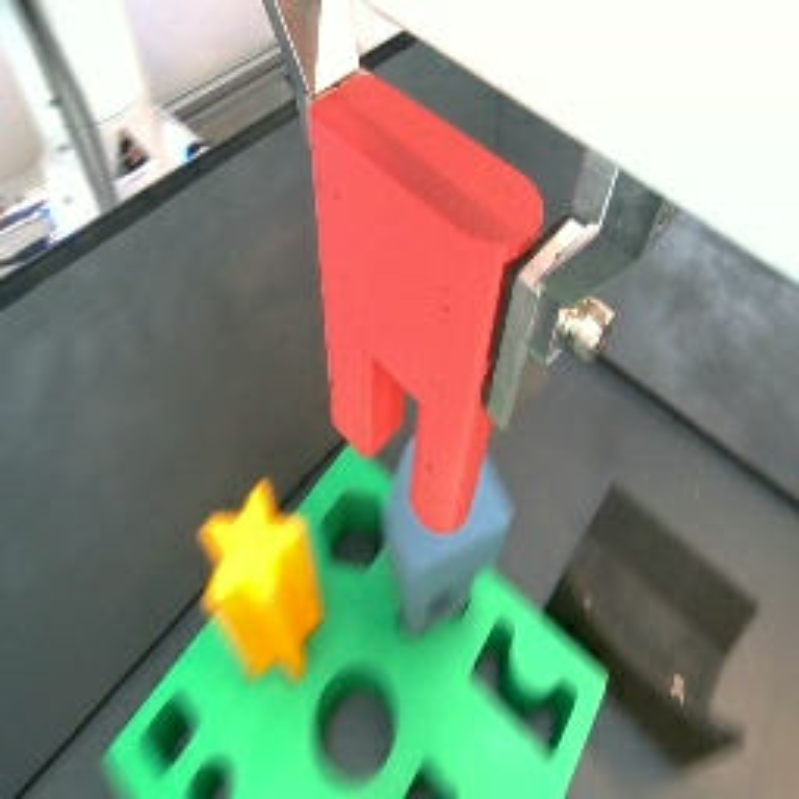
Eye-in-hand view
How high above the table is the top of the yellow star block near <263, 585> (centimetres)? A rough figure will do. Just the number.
15
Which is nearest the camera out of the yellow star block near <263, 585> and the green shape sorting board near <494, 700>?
yellow star block
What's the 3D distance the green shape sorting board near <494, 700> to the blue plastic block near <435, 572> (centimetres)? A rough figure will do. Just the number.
15
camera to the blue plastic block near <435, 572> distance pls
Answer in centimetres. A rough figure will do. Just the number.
26
